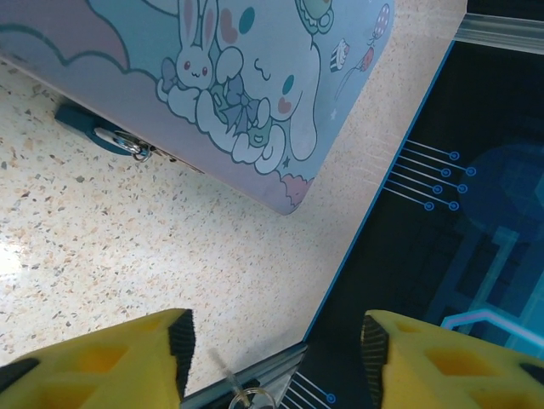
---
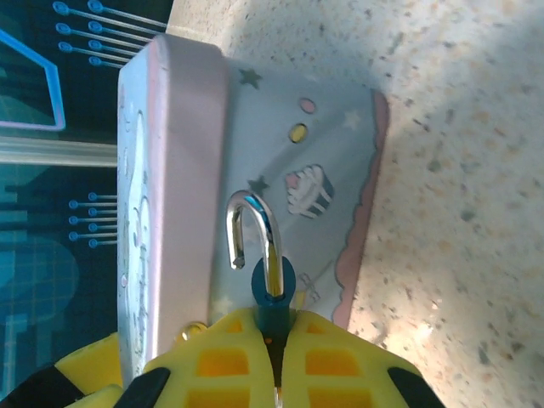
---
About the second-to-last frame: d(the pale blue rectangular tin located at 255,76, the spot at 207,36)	1.0 inches
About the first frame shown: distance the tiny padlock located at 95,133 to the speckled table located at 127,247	3.6 inches
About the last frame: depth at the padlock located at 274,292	3.1 inches
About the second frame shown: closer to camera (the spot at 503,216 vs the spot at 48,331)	the spot at 503,216
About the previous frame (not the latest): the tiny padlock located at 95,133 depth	4.9 inches
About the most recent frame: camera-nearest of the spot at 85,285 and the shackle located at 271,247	the shackle located at 271,247
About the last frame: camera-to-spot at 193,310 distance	3.9 inches
